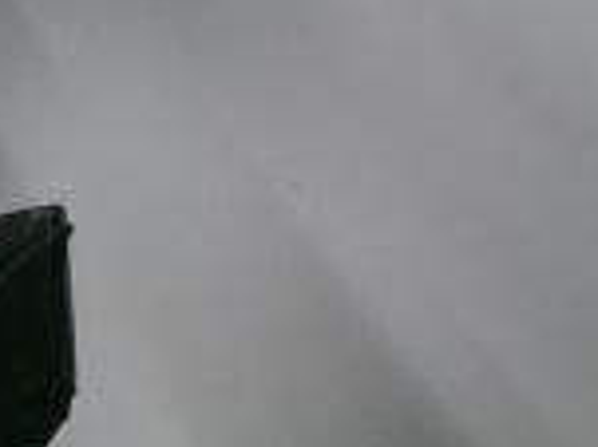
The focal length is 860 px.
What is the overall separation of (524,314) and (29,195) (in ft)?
0.371

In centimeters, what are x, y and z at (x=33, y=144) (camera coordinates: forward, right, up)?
(20.7, -6.2, 1.9)

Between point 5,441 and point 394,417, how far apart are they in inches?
3.50

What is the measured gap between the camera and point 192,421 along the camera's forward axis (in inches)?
6.45

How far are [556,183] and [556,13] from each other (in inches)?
1.80

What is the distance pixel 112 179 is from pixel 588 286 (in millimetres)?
105

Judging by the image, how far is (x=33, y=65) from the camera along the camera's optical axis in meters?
0.220

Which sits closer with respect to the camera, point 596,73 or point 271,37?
point 596,73

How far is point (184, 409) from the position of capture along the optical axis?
6.50 inches

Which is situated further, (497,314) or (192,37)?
(192,37)

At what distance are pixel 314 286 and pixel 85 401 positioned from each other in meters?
0.050

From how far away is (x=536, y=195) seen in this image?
0.170m

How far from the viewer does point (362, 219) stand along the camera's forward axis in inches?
6.96

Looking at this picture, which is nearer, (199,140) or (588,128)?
(588,128)

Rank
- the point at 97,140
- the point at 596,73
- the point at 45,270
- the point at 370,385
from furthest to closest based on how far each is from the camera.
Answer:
the point at 97,140 > the point at 596,73 > the point at 370,385 > the point at 45,270

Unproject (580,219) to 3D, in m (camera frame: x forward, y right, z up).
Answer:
(0.166, 0.055, 0.001)

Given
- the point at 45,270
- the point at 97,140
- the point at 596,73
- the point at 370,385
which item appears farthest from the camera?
the point at 97,140

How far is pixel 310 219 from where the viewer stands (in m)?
0.179

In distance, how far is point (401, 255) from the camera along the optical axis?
171 millimetres

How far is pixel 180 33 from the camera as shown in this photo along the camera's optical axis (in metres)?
0.215

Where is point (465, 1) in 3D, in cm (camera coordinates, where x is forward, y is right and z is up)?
(19.9, 3.9, 5.2)

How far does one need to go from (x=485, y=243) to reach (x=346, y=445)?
0.047 metres

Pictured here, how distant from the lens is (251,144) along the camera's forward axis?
0.632ft
